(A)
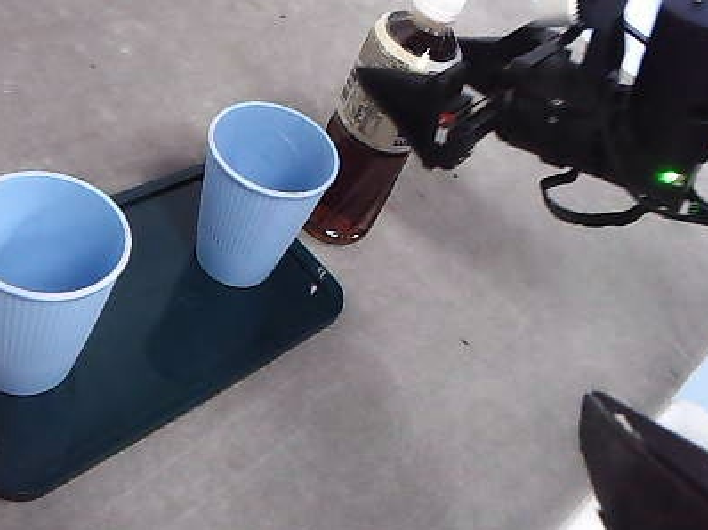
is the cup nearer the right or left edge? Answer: left
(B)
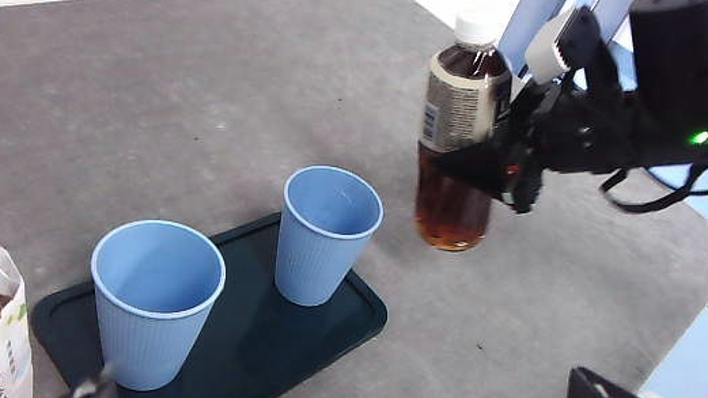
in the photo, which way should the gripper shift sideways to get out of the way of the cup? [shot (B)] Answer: right
